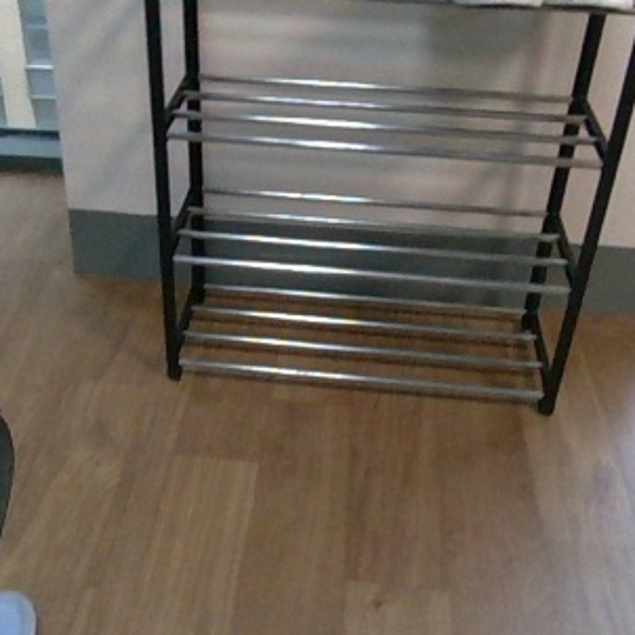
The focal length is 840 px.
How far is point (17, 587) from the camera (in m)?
0.790
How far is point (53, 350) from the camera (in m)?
1.093
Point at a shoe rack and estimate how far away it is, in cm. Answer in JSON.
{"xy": [297, 284], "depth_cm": 114.1}
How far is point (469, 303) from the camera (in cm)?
113.6
